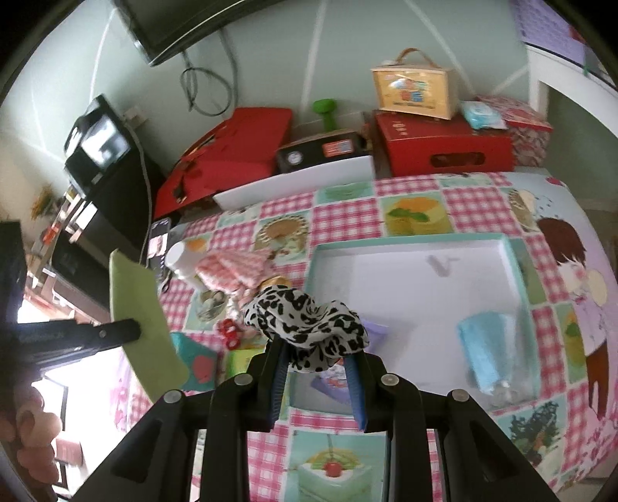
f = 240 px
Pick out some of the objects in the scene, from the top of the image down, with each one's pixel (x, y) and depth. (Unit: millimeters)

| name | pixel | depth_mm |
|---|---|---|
| wooden box with handle | [429, 89] | 383 |
| red cardboard box | [413, 145] | 431 |
| red cardboard box | [241, 150] | 500 |
| smartphone | [158, 243] | 520 |
| white bottle | [183, 261] | 355 |
| white tray | [420, 287] | 291 |
| purple packet | [377, 333] | 260 |
| light blue cloth | [486, 338] | 203 |

